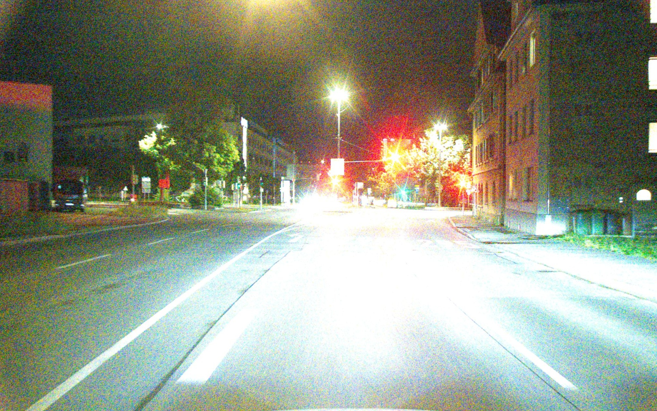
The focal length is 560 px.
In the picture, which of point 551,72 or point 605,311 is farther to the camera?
point 551,72

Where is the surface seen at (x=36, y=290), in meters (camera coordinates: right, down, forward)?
(-4.58, 1.27, 8.81)

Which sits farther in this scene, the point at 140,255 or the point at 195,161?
the point at 195,161

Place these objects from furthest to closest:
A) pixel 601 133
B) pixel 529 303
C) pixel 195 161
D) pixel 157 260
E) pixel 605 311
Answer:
pixel 195 161
pixel 601 133
pixel 157 260
pixel 529 303
pixel 605 311

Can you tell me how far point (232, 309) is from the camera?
7.88 metres

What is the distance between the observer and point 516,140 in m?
31.0

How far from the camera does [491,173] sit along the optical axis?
41.4 metres

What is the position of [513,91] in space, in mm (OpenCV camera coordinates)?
(10682, -6312, 32232)

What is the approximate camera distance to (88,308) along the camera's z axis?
25.5ft

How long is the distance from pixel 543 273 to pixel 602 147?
15.2 meters

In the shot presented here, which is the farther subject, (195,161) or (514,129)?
(195,161)

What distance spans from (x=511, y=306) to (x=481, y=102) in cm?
4153

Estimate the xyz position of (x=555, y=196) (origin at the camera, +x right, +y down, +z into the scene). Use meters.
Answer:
(10.44, -0.38, 25.64)

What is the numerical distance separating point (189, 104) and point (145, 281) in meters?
56.2

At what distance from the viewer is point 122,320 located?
7136 mm

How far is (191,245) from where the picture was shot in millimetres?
17894

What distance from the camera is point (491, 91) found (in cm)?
4158

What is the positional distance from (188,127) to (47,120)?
1418 cm

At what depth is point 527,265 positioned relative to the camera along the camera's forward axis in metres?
14.1

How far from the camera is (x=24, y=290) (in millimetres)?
8985

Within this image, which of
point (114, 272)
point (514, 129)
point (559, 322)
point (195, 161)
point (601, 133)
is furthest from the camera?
point (195, 161)

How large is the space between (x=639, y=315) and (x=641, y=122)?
66.4 feet

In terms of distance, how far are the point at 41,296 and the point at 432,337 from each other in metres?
5.89
